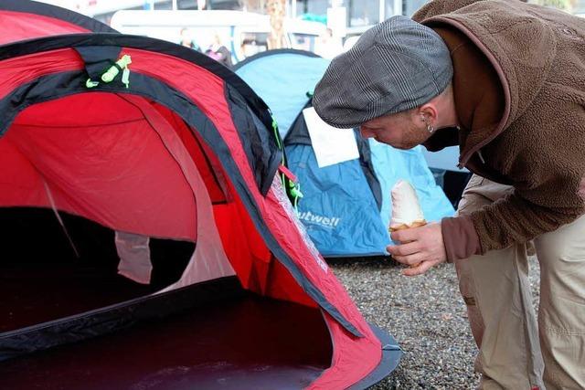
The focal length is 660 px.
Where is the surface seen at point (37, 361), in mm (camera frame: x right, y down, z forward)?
(-937, 610, 2404)

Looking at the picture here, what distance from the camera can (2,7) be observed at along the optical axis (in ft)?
7.14

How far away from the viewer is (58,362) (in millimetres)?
2393

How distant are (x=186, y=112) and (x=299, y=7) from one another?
15.4 metres

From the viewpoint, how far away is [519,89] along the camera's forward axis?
1.31 m

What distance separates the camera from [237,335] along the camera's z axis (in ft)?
8.51

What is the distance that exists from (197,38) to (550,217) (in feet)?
27.6

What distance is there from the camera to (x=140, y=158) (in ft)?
10.2

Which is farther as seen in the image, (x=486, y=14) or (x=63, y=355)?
(x=63, y=355)

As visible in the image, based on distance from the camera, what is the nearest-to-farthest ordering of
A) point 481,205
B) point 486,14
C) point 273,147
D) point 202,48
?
point 486,14, point 481,205, point 273,147, point 202,48

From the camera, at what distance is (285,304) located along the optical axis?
2904 mm

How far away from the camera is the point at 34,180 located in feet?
11.9

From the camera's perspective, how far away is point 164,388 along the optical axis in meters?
2.19

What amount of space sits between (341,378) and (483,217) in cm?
81

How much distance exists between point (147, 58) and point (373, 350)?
122 centimetres

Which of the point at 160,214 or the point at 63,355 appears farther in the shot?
the point at 160,214

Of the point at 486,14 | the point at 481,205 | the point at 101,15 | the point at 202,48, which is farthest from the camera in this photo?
the point at 101,15

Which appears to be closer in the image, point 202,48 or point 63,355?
point 63,355

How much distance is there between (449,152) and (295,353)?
9.15 ft

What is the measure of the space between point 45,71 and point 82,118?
134 centimetres

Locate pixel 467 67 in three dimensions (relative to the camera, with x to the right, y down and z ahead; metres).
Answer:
(0.36, -0.26, 1.34)

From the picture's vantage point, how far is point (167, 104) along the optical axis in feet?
6.84

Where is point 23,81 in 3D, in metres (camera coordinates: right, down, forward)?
(-0.74, -0.31, 1.81)
